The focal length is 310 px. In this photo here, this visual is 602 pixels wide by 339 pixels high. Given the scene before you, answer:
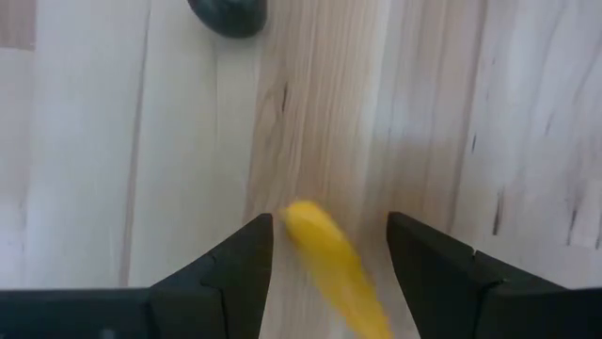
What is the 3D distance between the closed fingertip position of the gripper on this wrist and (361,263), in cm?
2.0

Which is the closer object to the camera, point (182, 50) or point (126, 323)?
point (126, 323)

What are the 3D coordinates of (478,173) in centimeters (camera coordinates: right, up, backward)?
(6.4, -0.1, -11.0)

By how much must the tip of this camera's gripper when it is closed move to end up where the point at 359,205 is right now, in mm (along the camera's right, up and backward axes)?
(11, 6, -3)

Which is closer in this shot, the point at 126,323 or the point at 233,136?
the point at 126,323

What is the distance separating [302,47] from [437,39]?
1.88 inches

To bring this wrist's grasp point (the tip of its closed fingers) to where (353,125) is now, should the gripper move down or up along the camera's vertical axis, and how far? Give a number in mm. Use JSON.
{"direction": "up", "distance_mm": 35}

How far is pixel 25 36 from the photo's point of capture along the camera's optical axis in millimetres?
112

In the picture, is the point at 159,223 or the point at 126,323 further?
the point at 159,223

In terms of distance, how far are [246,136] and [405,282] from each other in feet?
0.24

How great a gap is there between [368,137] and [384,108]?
0.01 meters

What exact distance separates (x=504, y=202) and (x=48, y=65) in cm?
17.6

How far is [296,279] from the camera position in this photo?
0.11 meters

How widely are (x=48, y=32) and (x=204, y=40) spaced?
5.9 centimetres

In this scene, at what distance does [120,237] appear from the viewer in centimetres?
11.7

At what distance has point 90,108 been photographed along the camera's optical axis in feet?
0.37

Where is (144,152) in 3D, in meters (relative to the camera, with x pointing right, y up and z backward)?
(-0.059, 0.007, -0.114)

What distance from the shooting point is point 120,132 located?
0.11m

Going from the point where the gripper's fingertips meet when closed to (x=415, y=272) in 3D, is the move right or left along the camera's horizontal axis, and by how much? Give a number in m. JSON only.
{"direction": "right", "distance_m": 0.021}

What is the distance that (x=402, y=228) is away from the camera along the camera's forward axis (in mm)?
92

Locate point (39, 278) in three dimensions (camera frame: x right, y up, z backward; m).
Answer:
(-0.104, -0.042, -0.120)

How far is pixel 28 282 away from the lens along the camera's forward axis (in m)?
0.12

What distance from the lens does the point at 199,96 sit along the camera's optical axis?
112 millimetres

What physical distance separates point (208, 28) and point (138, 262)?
0.301 ft

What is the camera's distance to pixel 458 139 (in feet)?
0.36
